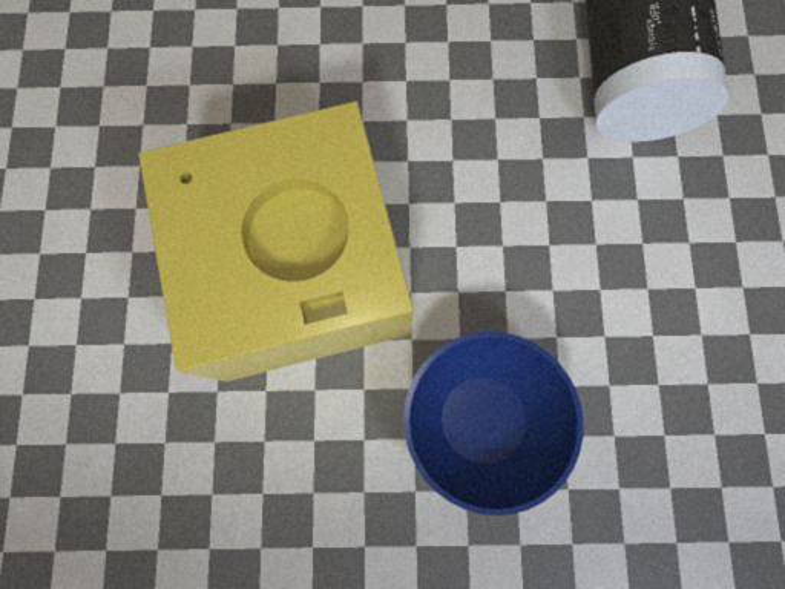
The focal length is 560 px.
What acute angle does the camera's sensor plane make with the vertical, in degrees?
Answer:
78 deg.
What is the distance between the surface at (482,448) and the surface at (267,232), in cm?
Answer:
17 cm.
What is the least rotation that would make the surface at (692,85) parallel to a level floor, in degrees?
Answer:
88 deg.
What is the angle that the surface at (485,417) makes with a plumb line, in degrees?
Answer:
90 deg.
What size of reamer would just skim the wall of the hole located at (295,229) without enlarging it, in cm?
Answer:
5 cm.
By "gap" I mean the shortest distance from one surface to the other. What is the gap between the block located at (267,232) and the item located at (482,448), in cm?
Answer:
2 cm.
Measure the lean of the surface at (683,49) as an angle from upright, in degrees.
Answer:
87 deg.
